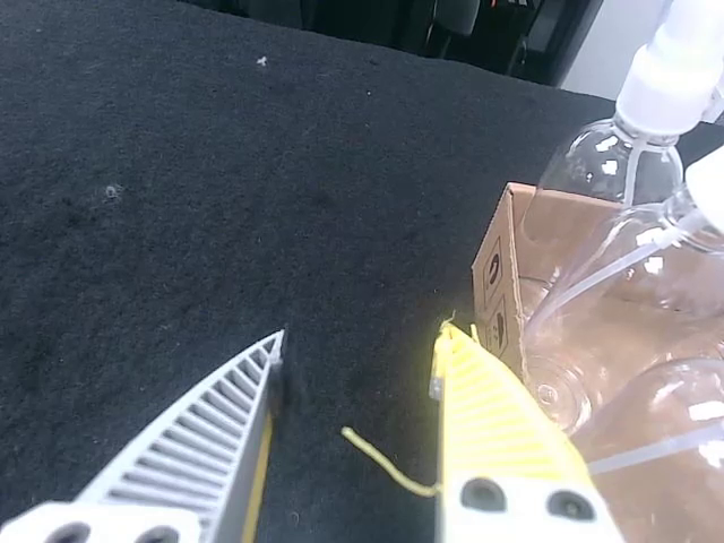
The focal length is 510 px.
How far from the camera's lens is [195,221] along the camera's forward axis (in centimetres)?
25.9

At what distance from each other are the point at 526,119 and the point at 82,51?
315 millimetres

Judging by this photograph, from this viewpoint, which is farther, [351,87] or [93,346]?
[351,87]

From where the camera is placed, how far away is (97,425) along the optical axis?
18.3 cm

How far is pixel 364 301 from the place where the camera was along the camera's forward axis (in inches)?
9.35

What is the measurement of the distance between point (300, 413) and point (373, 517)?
0.148 ft

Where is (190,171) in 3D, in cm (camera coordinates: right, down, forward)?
(-8.8, -5.3, 28.5)

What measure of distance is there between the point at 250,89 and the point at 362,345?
21.4 cm

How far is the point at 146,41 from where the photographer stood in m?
0.377

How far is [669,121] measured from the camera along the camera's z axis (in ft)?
0.454

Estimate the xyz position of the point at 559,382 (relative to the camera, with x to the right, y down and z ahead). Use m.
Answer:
(0.088, 0.049, 0.216)

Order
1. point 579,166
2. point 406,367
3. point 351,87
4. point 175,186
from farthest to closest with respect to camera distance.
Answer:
point 351,87, point 175,186, point 406,367, point 579,166

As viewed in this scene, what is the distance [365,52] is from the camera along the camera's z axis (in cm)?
40.8

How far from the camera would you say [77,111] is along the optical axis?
1.015 feet

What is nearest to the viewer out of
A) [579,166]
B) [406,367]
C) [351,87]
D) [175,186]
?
[579,166]

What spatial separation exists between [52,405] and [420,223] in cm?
18.8

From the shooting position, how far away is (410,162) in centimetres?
31.6

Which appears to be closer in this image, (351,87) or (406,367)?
(406,367)

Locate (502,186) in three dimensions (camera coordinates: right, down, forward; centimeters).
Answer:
(9.3, -4.8, 31.2)

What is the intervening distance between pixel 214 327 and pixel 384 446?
0.280 ft

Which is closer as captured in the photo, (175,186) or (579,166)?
(579,166)

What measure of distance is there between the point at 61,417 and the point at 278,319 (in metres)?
0.088

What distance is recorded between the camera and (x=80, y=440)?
0.179 m
